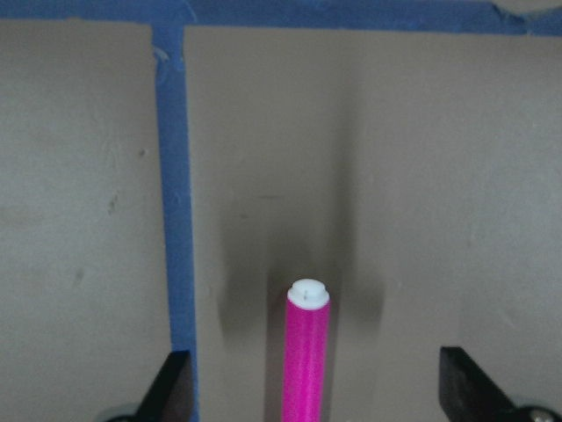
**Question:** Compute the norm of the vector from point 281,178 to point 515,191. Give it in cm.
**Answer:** 8.1 cm.

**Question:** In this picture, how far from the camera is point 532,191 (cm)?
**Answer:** 14.0 cm.

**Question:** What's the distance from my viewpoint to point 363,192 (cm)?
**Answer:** 13.8 cm.

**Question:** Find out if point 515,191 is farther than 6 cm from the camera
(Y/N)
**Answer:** Y.

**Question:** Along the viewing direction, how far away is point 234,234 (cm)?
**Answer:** 14.1 cm.

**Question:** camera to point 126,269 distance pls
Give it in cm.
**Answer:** 14.3 cm.

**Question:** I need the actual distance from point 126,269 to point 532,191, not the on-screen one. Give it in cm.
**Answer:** 14.4 cm.

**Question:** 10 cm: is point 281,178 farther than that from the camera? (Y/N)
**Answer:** Y.

